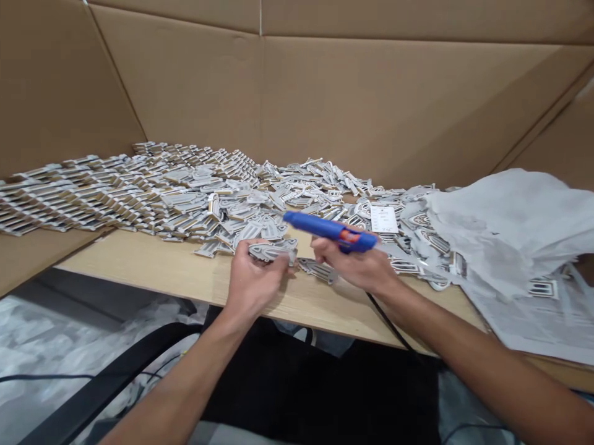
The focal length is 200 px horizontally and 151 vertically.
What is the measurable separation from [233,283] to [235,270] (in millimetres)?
21

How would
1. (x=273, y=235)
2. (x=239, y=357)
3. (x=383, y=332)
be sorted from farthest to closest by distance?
1. (x=239, y=357)
2. (x=273, y=235)
3. (x=383, y=332)

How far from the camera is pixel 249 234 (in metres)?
0.345

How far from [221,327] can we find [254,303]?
46mm

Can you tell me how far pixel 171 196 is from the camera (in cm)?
34.3

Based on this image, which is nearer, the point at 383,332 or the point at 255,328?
the point at 383,332

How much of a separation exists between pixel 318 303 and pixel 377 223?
24.5 cm

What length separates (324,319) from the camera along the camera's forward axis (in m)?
0.265

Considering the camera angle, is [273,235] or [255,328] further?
[255,328]

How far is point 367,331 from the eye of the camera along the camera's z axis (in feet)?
0.853

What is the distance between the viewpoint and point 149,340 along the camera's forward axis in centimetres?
30.3

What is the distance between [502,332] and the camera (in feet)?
0.905

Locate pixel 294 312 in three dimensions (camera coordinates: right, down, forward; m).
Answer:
(-0.003, 0.164, 0.268)

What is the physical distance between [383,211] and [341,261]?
27.9cm

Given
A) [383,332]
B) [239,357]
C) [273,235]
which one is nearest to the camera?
[383,332]

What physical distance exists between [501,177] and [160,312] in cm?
121.3

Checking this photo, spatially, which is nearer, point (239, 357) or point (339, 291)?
point (339, 291)

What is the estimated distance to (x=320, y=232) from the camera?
21.0cm

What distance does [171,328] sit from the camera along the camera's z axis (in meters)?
0.343

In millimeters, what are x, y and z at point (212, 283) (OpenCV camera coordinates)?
(-130, 125, 290)

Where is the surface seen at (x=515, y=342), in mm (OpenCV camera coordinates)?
(277, 204, 267)

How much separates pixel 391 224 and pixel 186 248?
0.403 m

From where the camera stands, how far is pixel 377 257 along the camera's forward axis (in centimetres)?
22.1
